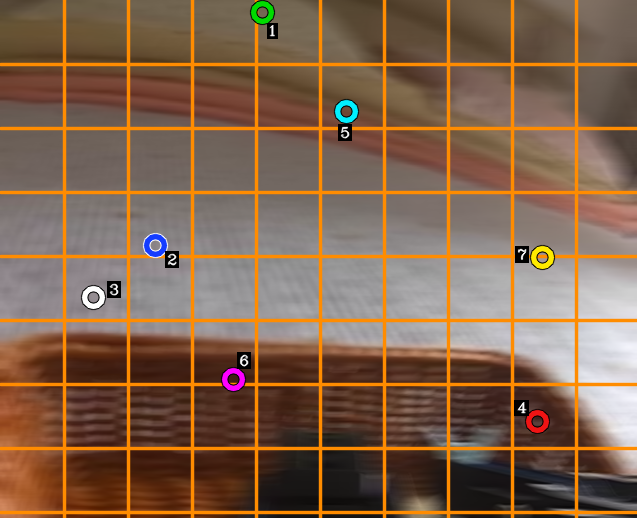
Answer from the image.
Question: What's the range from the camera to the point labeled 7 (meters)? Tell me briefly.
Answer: Around 0.77 m.

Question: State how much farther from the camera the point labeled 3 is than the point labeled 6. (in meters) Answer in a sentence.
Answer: The gap is 0.12 m.

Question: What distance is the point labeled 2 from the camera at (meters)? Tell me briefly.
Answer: Close to 0.42 m.

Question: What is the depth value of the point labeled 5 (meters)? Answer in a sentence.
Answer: Its depth is about 1.03 m.

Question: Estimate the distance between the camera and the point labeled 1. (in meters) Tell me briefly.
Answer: 0.99 m from the camera.

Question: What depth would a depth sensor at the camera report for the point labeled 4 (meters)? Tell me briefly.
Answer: Approximately 0.26 m.

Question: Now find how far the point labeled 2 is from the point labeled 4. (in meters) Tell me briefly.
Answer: Roughly 0.32 m in a straight line.

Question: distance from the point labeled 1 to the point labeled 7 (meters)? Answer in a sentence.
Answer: They're about 0.72 m apart.

